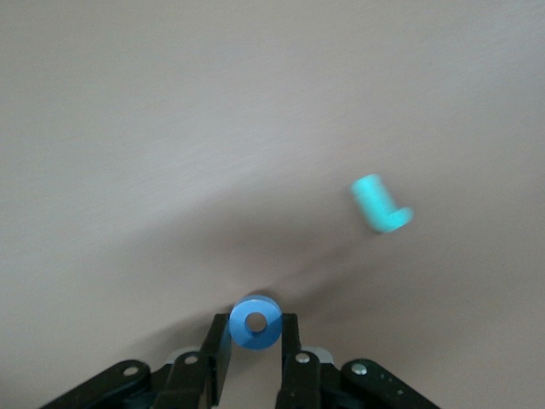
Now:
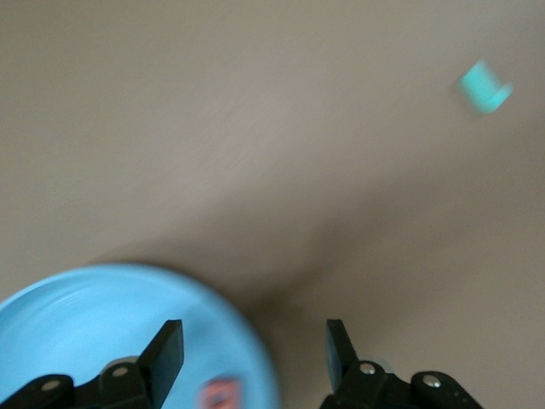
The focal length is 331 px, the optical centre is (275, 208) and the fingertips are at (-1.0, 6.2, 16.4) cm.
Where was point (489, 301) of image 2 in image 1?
out of view
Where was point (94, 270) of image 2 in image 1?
out of view
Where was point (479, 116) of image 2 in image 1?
[376, 232]
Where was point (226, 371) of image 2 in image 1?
out of view
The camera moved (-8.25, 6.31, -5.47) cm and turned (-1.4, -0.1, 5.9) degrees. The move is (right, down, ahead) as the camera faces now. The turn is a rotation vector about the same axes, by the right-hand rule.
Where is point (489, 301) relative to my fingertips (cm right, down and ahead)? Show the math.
Match in image 1: out of view, so can't triangulate
Depth ≈ 24.2 cm
Right of the camera ≈ 15.8 cm
Down from the camera ≈ 6.9 cm
Offset = (right, down, depth) − fingertips = (15.8, 6.9, 24.2) − (-1.0, 6.2, 16.4) = (16.8, 0.7, 7.8) cm
Would closing now pinch that exact spot? no
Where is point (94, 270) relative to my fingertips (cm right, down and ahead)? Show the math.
Match in image 1: out of view, so can't triangulate
Depth ≈ 19.9 cm
Right of the camera = (x − centre x) × depth / focal length = (94 − 275) × 19.9 / 331 = -10.9 cm
Down from the camera = (y − centre y) × depth / focal length = (270 − 208) × 19.9 / 331 = 3.7 cm
Offset = (right, down, depth) − fingertips = (-10.9, 3.7, 19.9) − (-1.0, 6.2, 16.4) = (-9.9, -2.5, 3.5) cm
Would closing now pinch that exact spot? no
